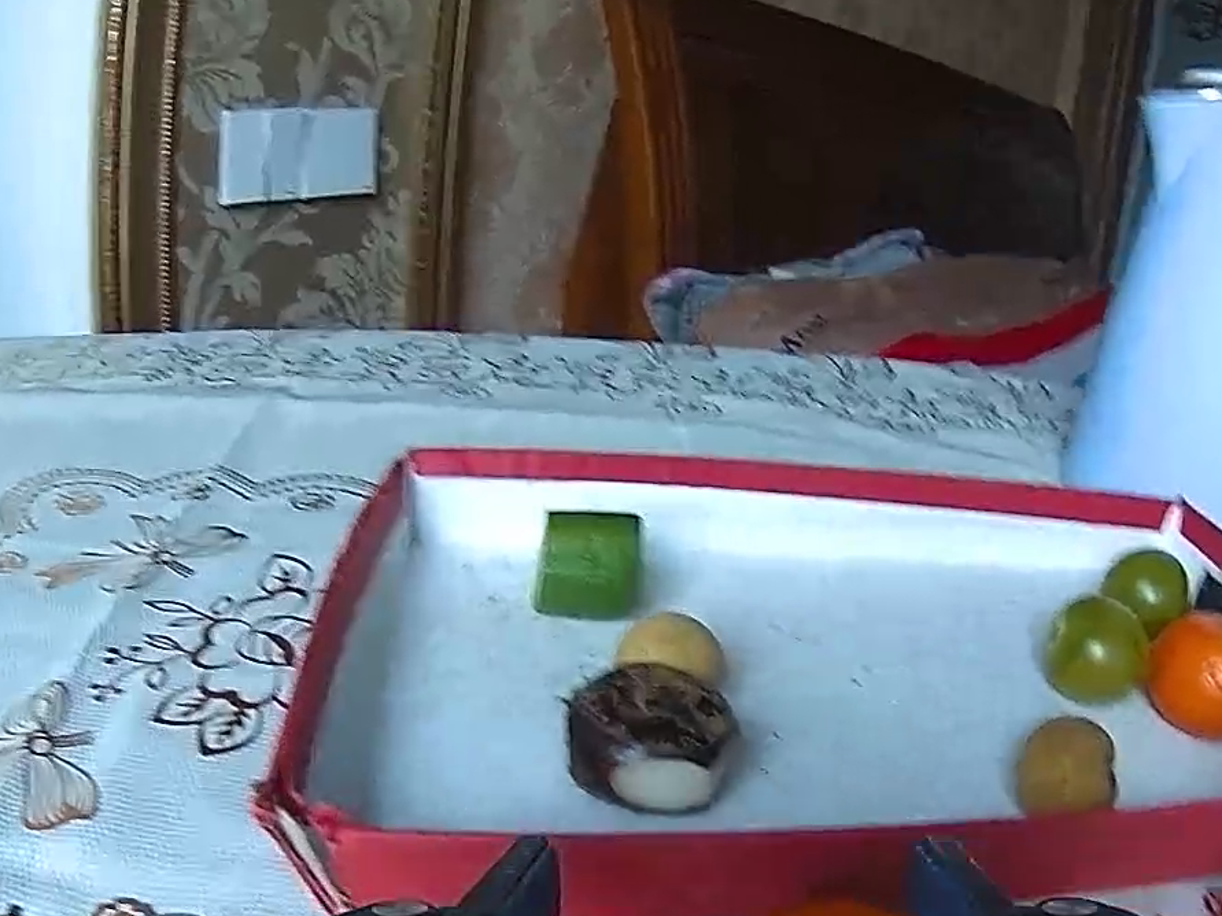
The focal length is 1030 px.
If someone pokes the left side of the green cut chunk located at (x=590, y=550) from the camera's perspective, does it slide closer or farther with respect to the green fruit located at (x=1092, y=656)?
Closer

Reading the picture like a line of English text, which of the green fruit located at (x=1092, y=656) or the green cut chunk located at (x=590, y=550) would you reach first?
The green cut chunk

